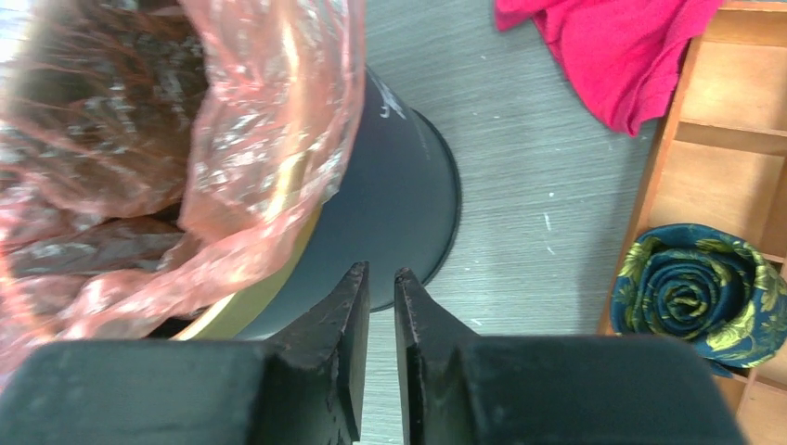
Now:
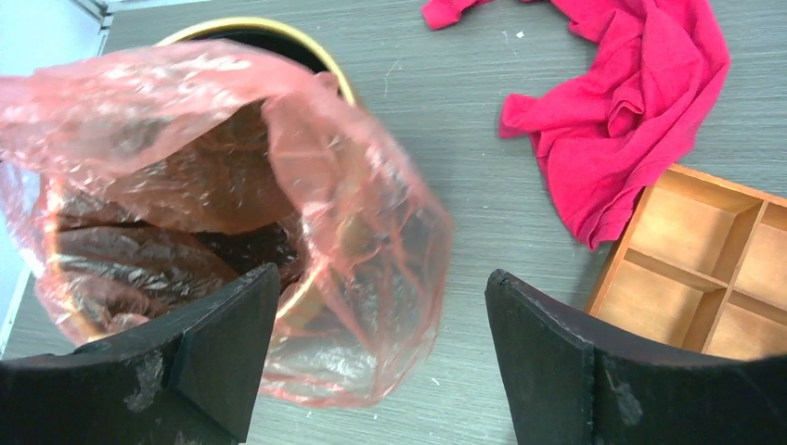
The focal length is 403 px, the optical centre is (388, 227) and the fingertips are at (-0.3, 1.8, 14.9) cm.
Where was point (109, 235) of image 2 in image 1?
[57, 248]
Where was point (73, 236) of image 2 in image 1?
[21, 255]
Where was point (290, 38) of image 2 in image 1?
out of view
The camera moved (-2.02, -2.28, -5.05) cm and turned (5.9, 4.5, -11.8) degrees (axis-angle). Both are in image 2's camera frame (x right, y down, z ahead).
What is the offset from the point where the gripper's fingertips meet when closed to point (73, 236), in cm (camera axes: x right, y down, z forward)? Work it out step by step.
In image 1: (21, 255)
Lens distortion: small
With the camera's turn undone = (21, 255) rotated by (-5.9, -4.5, 11.8) degrees = (-45, 215)
Parallax in x = -45 − 73 = -118 px
Pixels from centre = -45 − 388 = -433 px
Depth = (focal length × move right − pixels from centre × move ahead) / parallax = (403 × (-2.02) − (-433) × (-5.05)) / (-118) = (-814.06 − 2186.65) / (-118) = -3000.71 / (-118) = 25.4 cm
Right of the camera ≈ -20.1 cm
Down from the camera ≈ 0.6 cm
From the fingertips = (right, down, depth) − fingertips = (-20.1, 0.6, 25.4) − (-0.3, 1.8, 14.9) = (-19.8, -1.2, 10.5) cm
If I closed now, would that point be between the fingertips? no
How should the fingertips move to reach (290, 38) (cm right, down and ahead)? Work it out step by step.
In image 1: out of view, so can't triangulate
Depth ≈ 24.8 cm
Right of the camera ≈ -6.1 cm
Down from the camera ≈ -11.8 cm
From the fingertips = (right, down, depth) − fingertips = (-6.1, -11.8, 24.8) − (-0.3, 1.8, 14.9) = (-5.8, -13.6, 9.9) cm
If I closed now, would that point be between the fingertips? no
